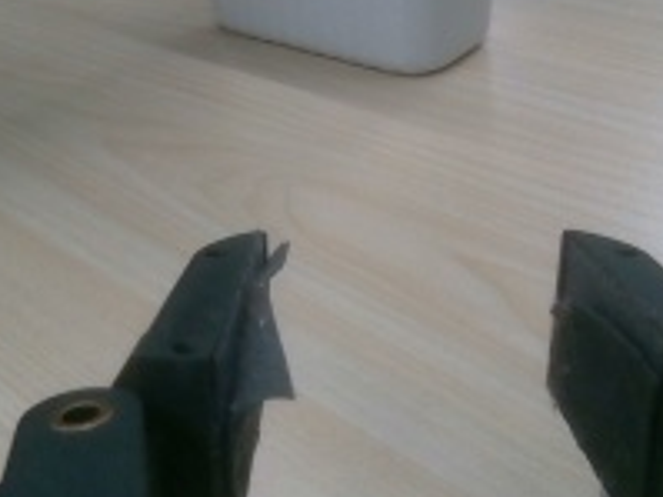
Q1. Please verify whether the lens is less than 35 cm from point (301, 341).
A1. yes

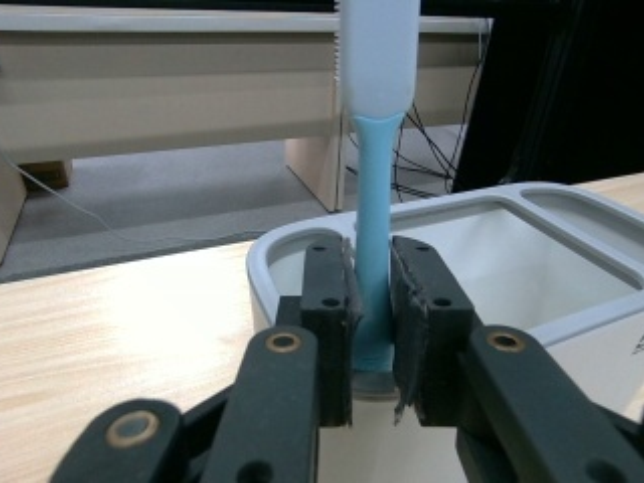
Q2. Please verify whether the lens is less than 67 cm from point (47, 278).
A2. yes

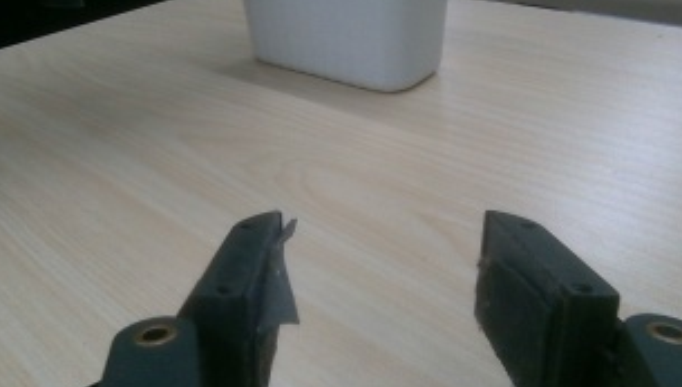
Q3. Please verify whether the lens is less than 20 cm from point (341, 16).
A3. no

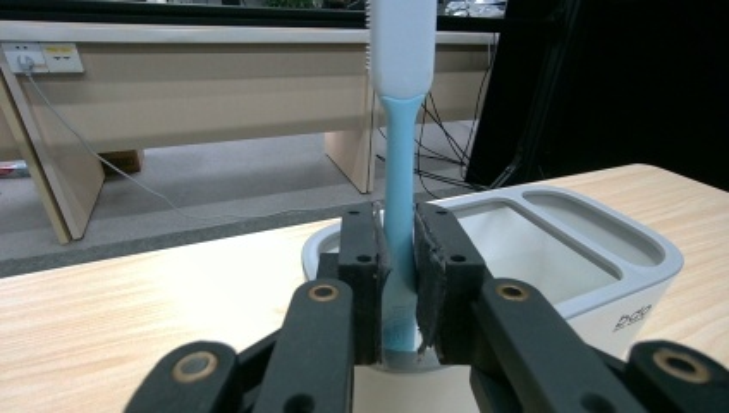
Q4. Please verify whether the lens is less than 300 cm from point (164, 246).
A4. yes

